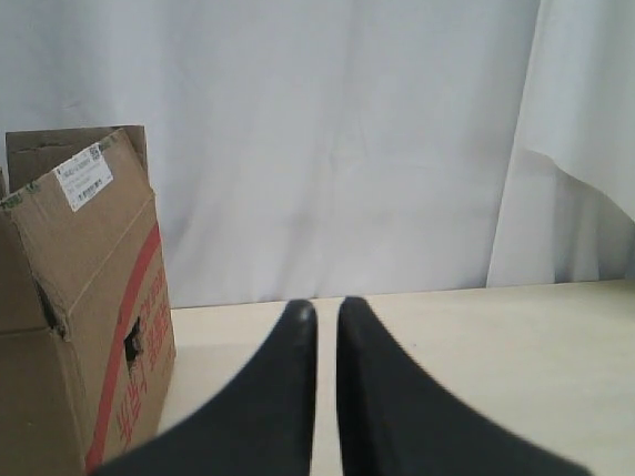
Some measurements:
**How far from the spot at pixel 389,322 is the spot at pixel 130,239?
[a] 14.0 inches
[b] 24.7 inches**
[a] 14.0 inches

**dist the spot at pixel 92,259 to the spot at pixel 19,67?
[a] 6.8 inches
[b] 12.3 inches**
[b] 12.3 inches

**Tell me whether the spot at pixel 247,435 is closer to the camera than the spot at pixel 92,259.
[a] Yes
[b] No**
[a] Yes

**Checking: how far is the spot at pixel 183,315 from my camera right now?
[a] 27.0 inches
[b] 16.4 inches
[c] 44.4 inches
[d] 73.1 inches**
[a] 27.0 inches

